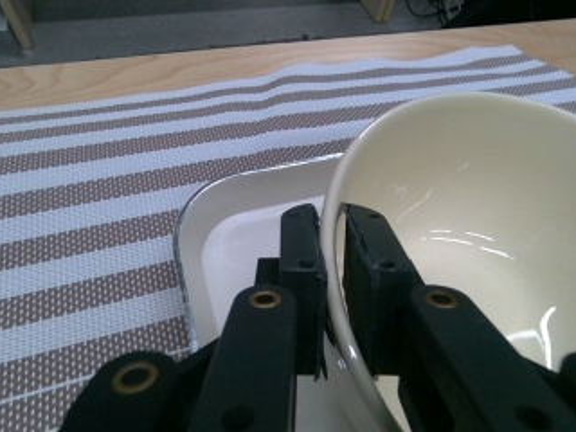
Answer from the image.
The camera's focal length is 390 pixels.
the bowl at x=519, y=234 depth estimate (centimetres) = 14.8
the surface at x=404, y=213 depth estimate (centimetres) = 15.2
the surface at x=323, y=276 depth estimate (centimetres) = 7.6
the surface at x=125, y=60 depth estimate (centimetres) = 24.7
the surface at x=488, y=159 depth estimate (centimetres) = 13.7
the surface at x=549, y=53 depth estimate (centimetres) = 30.8
